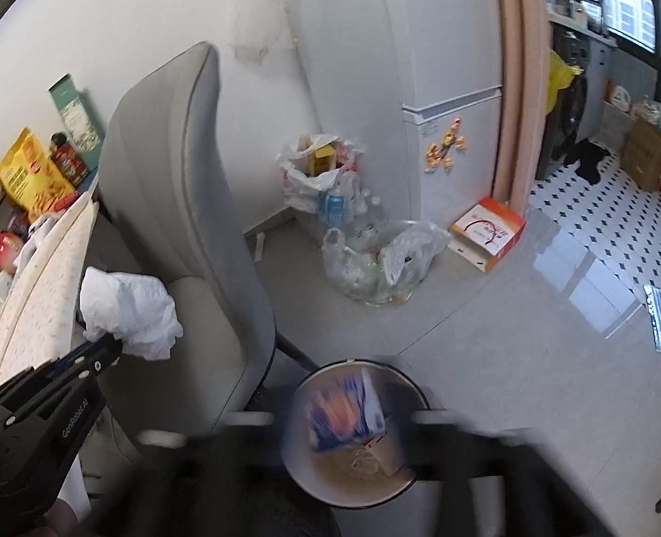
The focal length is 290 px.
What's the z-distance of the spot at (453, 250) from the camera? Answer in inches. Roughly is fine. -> 41 in
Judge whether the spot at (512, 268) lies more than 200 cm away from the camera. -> no
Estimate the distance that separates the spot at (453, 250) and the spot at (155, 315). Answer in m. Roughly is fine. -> 1.06 m
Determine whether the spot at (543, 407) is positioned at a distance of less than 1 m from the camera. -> yes
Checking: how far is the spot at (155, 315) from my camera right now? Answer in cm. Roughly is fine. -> 17 cm
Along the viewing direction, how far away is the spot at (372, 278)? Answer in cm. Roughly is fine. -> 89 cm
